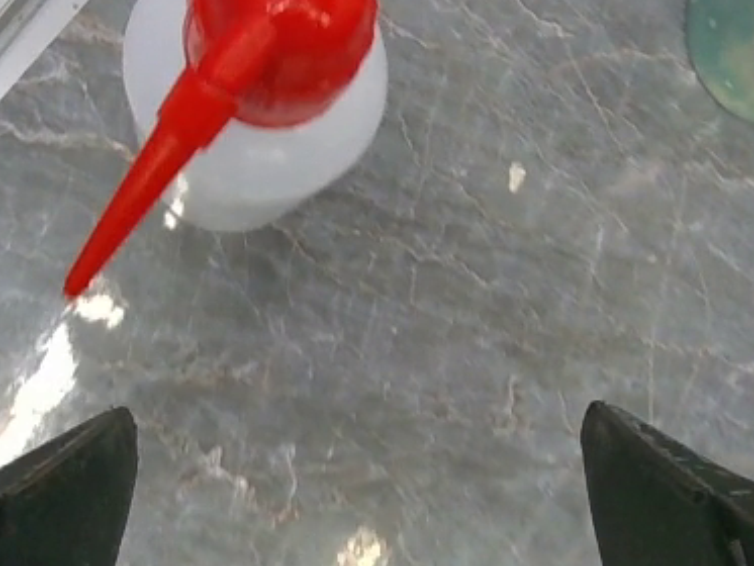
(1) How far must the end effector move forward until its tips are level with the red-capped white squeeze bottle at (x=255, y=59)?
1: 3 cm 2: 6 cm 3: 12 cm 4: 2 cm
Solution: 1
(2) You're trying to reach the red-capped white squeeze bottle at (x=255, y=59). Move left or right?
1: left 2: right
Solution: 1
